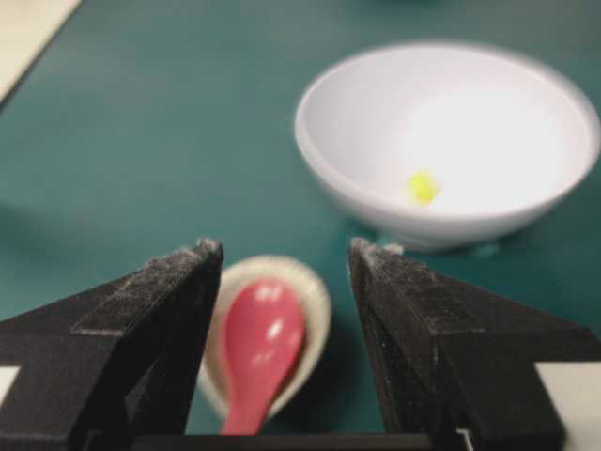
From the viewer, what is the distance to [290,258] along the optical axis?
1.160ft

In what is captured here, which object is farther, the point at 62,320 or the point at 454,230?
the point at 454,230

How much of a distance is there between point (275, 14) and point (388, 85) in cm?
23.8

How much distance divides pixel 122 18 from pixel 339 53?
0.763ft

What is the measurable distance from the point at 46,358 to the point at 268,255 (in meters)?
0.27

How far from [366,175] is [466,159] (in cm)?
6.6

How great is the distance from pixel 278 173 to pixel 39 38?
0.32 m

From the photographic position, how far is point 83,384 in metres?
0.08

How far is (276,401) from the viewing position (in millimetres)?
255

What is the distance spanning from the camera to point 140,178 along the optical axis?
42.0cm

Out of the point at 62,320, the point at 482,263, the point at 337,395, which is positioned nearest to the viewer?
the point at 62,320

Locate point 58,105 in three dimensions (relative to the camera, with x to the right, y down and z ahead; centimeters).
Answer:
(-19.4, -10.5, 49.6)

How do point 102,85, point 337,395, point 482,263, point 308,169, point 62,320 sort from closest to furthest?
point 62,320
point 337,395
point 482,263
point 308,169
point 102,85

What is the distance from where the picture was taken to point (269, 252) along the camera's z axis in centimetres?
35.9

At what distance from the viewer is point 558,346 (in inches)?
3.36

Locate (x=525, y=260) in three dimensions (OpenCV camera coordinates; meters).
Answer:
(0.127, 0.015, 0.339)

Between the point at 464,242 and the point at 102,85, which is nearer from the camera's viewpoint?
the point at 464,242

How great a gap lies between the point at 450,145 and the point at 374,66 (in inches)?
2.80

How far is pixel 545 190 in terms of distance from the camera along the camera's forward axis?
0.33 meters

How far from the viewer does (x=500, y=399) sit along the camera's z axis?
0.249 ft

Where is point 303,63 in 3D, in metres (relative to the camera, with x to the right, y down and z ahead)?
(0.006, -0.146, 0.522)

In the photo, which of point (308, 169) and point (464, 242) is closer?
point (464, 242)

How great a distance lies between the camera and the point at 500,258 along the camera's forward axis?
34.1 centimetres
